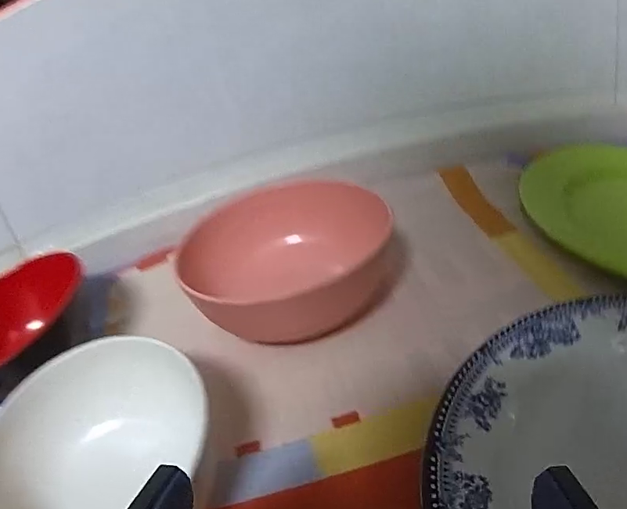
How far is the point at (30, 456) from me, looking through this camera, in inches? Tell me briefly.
The point at (30, 456) has a depth from the camera of 7.8 inches.
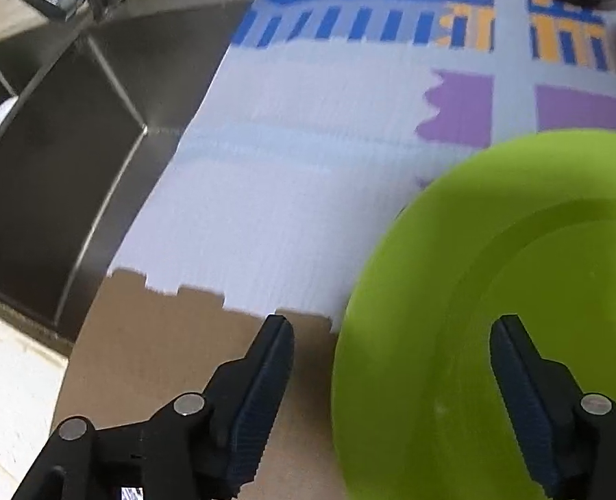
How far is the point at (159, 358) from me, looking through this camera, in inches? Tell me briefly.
The point at (159, 358) has a depth from the camera of 7.3 inches.
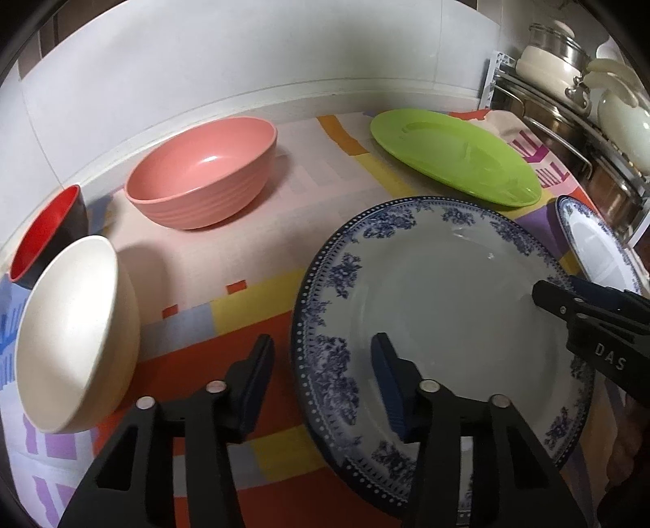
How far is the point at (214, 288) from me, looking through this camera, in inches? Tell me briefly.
The point at (214, 288) has a depth from the camera of 5.9 inches.
